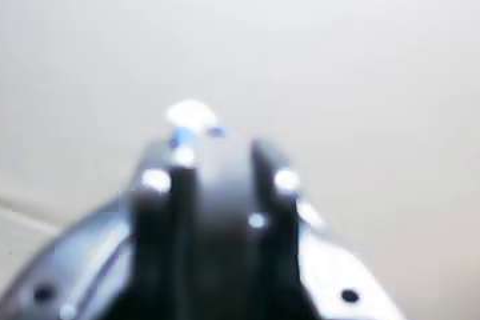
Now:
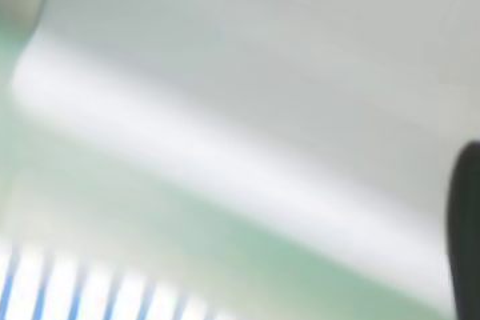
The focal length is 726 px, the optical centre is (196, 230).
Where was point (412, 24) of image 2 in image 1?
hidden
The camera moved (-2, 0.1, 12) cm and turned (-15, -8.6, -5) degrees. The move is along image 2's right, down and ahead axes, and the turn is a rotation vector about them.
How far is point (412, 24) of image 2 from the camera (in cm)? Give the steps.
In image 1: hidden, so can't triangulate
Estimated depth ≈ 43.7 cm
